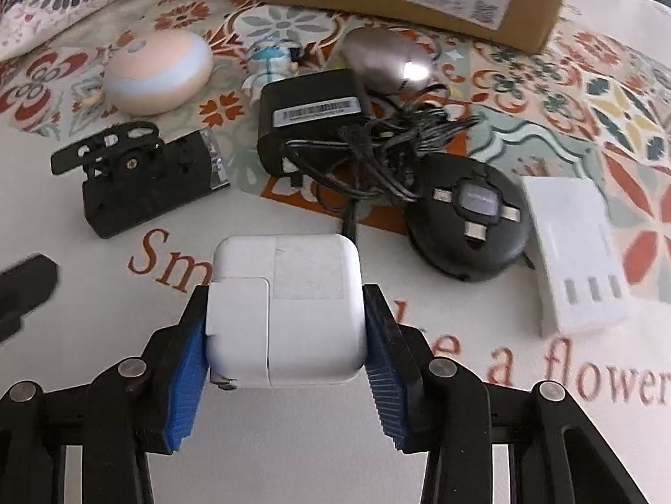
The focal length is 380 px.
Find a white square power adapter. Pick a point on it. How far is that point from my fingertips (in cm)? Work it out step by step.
Where the fingertips would meet: pixel (288, 302), depth ~ 12.9 cm
White square power adapter: pixel (288, 307), depth ~ 9.9 cm
Forward = object depth - fingertip depth = 9.9 - 12.9 = -3.0 cm
Right of the fingertips ~ 0.0 cm
Down from the fingertips ~ -0.7 cm
Total distance = sqrt(forward**2 + right**2 + down**2) = sqrt((-3.0)**2 + 0.0**2 + (-0.7)**2) = 3.1 cm
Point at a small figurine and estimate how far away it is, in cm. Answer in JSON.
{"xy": [274, 58], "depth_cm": 20.6}
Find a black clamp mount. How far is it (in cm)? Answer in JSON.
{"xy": [140, 177], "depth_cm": 15.8}
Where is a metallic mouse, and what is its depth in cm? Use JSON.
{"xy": [389, 58], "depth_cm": 19.0}
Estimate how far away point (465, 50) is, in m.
0.240
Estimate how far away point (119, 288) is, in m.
0.159
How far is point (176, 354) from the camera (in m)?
0.080
